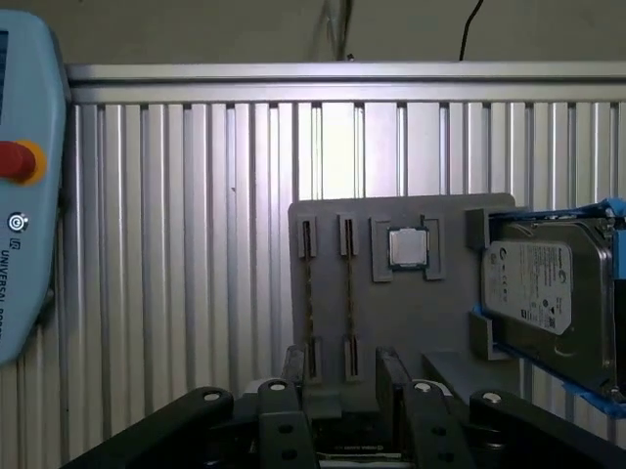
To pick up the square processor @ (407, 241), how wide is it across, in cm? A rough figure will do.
approximately 3 centimeters
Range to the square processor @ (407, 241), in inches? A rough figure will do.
approximately 13 inches
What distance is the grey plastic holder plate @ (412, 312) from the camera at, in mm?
approximately 349 millimeters
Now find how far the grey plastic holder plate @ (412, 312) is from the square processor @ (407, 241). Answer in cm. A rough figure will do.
approximately 7 centimeters
